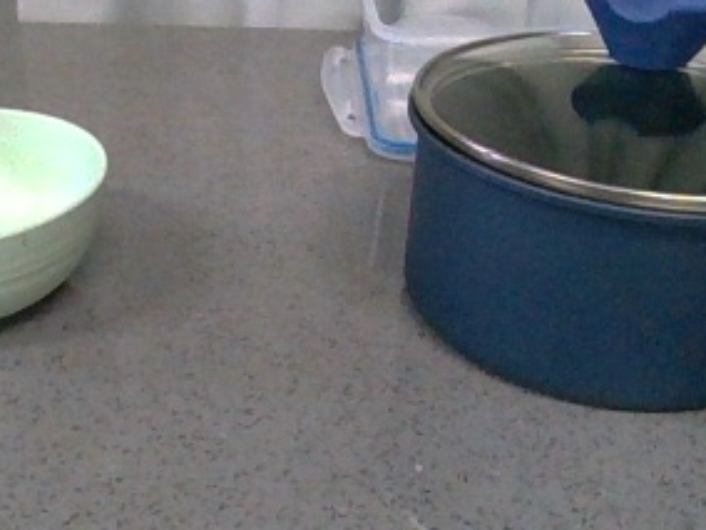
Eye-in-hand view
Query: Find the real distance, not the image one, between the surface at [652, 85] and the surface at [689, 312]. Tell me briefly.
Result: That's roughly 9.0 cm.
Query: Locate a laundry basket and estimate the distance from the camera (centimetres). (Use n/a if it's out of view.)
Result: n/a
Query: How far from the camera would you say the dark navy pot at [645, 220] is? Tell me briefly. (Use n/a if it's out of view.)
Result: I'd estimate 32.8 cm.
